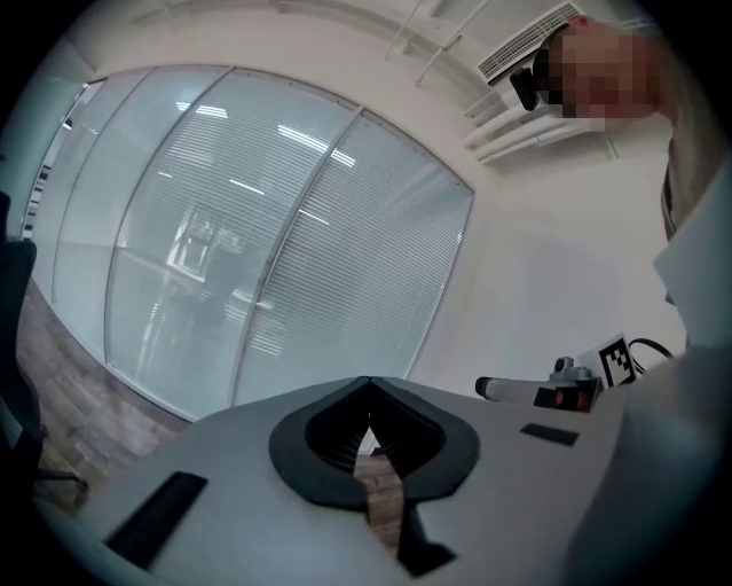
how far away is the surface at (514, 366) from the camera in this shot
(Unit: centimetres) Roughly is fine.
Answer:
It's about 85 centimetres away.
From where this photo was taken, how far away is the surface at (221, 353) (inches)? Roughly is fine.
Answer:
Close to 30 inches.
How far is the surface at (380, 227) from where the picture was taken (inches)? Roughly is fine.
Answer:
Looks like 40 inches.
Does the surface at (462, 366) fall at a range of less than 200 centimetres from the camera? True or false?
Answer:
True.
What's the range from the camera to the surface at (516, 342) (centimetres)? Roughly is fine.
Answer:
Close to 89 centimetres.
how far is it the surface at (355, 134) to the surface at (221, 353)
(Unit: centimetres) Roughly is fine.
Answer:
I get 153 centimetres.
